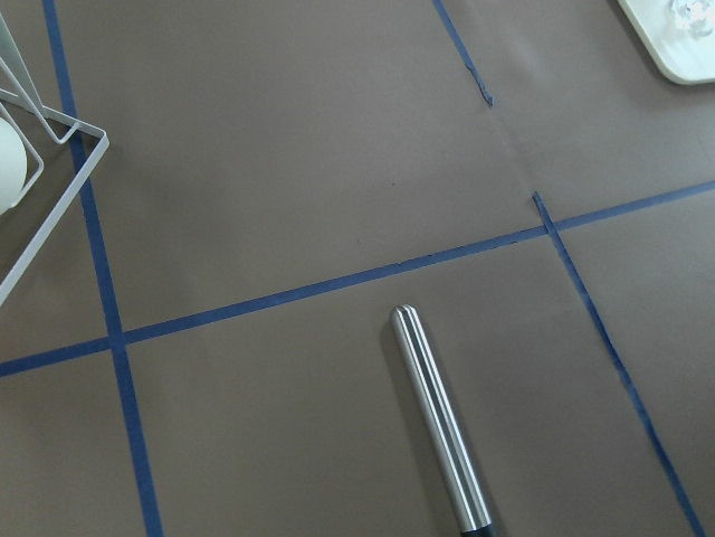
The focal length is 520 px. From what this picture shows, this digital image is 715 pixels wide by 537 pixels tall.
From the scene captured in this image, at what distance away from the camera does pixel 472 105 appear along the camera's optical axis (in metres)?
0.552

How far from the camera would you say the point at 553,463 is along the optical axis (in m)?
0.423

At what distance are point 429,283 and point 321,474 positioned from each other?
7.20 inches

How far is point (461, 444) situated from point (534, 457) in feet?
0.218

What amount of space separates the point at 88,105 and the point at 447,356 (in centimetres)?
37.5

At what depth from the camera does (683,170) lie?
0.589 m

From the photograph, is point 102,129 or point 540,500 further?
point 102,129

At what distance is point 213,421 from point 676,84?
0.665 metres

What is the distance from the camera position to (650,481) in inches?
17.16

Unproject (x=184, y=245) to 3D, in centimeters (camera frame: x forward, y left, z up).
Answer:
(42.1, 14.0, 2.1)

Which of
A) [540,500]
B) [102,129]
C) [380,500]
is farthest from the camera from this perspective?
[102,129]

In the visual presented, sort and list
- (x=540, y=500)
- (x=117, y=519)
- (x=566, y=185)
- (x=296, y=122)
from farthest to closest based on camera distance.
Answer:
(x=566, y=185) → (x=296, y=122) → (x=540, y=500) → (x=117, y=519)

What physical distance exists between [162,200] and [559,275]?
1.196ft

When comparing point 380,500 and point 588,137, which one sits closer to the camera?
point 380,500

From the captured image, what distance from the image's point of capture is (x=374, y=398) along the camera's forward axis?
1.343ft

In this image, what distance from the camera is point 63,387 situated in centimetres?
36.2

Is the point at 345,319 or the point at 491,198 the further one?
the point at 491,198

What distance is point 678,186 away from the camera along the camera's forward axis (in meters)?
0.578

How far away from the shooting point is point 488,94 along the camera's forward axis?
0.563 m

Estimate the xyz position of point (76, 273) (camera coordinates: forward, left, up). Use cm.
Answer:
(39.3, 21.3, -0.1)

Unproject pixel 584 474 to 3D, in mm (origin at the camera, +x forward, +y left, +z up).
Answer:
(425, -186, -167)

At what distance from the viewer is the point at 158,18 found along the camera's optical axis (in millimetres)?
500

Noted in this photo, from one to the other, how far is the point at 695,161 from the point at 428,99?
0.328m
